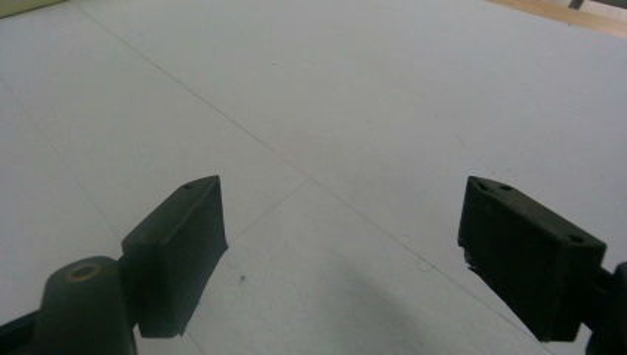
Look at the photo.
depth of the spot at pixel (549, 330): 6.8 cm.
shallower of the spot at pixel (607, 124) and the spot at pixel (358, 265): The spot at pixel (358, 265).
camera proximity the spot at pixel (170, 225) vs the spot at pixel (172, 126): The spot at pixel (170, 225).
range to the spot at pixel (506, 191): 8.5 cm.
